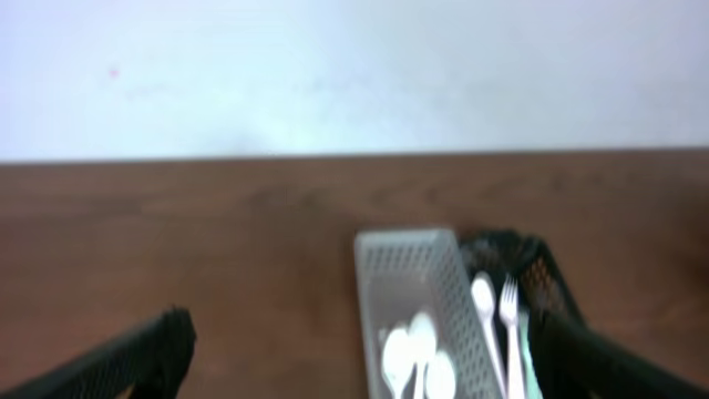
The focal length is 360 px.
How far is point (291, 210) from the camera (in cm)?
56.4
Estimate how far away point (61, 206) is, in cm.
53.3
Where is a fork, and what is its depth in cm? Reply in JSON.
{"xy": [507, 298], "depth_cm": 48.9}
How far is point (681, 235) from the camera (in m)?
0.60
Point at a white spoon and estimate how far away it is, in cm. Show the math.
Pixel: (397, 359)
Opposite edges: (382, 362), (413, 362)
Span in the image = 413 − 382 = 31 px
Physical span ≈ 3.8 cm
Distance from the camera = focal length × physical span ÷ span in the image = 360 × 3.8 ÷ 31 = 44.1 cm
